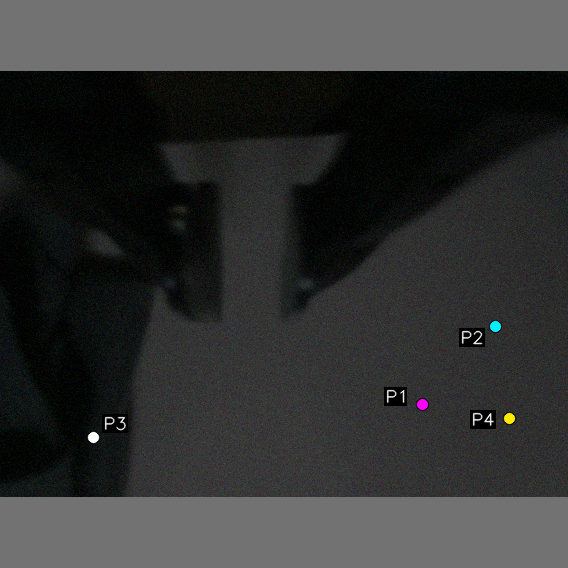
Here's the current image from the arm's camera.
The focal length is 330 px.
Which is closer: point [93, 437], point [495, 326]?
Point [93, 437].
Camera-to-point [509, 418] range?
Approximately 190mm.
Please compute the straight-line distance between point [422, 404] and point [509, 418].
Approximately 48mm.
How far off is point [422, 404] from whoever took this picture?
Approximately 185mm.
